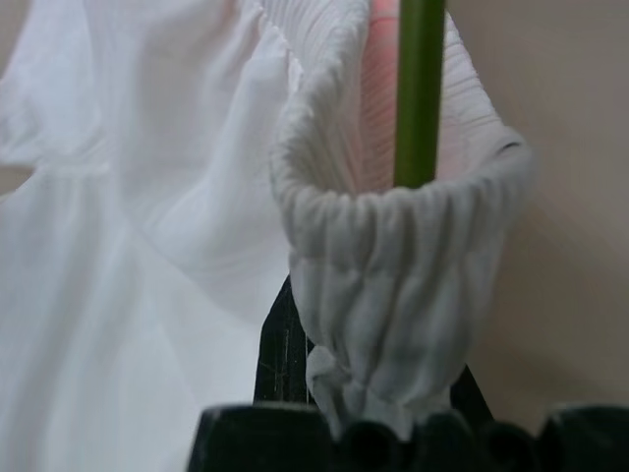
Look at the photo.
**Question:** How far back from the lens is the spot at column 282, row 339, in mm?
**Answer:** 79

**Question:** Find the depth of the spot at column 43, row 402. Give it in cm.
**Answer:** 20.3

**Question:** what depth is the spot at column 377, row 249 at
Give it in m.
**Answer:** 0.083

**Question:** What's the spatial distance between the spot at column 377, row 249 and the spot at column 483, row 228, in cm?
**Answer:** 2.4

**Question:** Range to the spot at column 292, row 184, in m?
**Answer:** 0.089

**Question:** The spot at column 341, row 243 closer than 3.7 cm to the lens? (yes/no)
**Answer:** no

